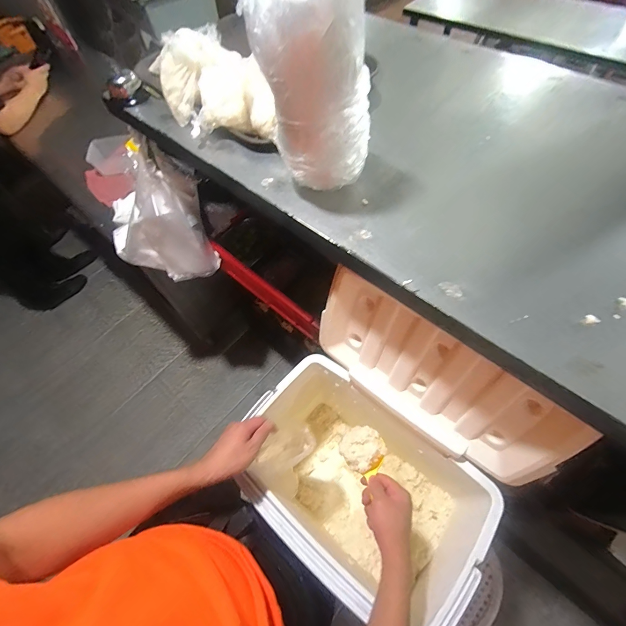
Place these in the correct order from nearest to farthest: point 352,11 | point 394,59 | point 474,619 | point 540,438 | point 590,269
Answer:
point 352,11 → point 590,269 → point 540,438 → point 394,59 → point 474,619

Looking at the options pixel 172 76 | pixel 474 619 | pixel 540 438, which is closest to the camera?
pixel 540 438

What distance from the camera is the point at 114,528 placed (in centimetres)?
43.2

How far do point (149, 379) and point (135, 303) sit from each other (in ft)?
1.664

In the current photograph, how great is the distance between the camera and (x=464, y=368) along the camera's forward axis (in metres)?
0.514

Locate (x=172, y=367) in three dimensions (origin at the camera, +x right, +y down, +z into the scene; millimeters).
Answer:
(-751, 289, 1770)

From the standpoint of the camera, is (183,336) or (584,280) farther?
(183,336)

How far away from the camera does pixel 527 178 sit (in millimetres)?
547

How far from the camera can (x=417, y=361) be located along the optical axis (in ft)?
1.872

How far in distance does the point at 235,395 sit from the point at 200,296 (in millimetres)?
588

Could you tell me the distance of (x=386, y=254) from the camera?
45.7 cm

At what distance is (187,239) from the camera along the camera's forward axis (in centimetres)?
93.3

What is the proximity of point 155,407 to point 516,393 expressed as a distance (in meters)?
1.659

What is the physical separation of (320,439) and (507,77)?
95.1 cm

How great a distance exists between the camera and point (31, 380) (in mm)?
1974

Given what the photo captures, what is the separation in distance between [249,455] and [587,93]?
89.5 cm

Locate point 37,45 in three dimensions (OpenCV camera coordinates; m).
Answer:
(-1.467, -1.427, 1.765)

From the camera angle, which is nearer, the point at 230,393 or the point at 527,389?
the point at 527,389

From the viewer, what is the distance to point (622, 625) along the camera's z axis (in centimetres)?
108.3

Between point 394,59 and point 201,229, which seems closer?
point 394,59

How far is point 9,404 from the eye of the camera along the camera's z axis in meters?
1.850

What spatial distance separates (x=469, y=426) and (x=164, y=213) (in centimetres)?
86.5

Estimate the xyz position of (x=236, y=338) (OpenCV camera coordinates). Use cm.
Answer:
(-39.5, 13.0, 172.2)
